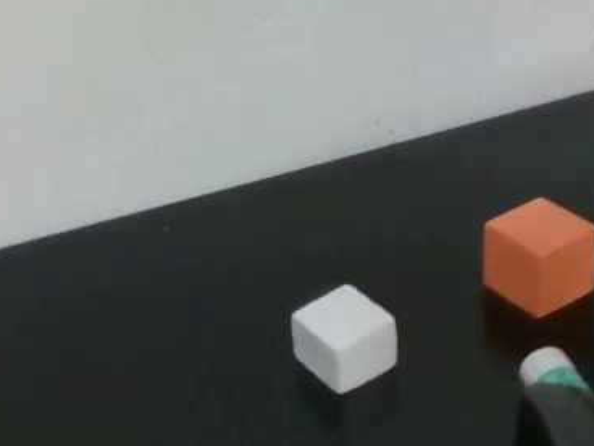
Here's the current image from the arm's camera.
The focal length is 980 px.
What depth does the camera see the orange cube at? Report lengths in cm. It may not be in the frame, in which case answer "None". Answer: Approximately 47.7 centimetres.
